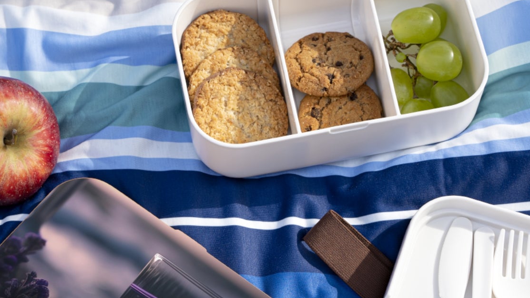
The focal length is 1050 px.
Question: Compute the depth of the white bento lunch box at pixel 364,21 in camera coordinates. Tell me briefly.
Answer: I'd estimate 25.4 in.

